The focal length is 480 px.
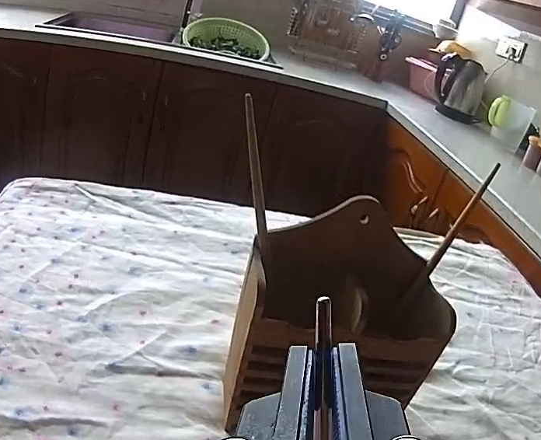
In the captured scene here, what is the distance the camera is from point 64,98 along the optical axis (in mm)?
1350

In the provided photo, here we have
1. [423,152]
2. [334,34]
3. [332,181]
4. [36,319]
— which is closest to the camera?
[36,319]

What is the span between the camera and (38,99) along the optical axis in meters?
1.333

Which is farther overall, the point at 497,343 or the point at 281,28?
the point at 281,28

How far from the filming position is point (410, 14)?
2.058m

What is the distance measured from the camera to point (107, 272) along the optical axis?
482mm

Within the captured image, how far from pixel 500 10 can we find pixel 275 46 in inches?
37.72

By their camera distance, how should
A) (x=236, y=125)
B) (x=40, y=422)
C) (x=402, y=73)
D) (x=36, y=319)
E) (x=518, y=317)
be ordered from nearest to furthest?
(x=40, y=422) < (x=36, y=319) < (x=518, y=317) < (x=236, y=125) < (x=402, y=73)

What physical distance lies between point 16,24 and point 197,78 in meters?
0.631

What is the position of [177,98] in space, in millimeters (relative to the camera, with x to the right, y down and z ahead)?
(-285, -367, 1408)

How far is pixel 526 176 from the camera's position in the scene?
116.8 centimetres

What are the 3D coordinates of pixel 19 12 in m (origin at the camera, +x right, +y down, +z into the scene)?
(-0.933, -0.757, 1.473)

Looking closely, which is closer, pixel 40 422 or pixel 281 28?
pixel 40 422

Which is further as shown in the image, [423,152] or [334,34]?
[334,34]

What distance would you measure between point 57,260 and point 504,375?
513mm

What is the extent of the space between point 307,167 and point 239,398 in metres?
1.278

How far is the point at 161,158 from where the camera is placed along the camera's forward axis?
1498mm

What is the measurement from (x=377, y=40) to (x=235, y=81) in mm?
692

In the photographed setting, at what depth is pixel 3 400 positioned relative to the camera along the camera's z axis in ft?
1.016

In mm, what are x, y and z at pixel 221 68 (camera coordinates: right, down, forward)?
(-150, -452, 1382)

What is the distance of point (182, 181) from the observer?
5.072 feet

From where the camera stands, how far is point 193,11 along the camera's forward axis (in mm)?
1659

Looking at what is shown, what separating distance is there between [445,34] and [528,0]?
31.10 inches
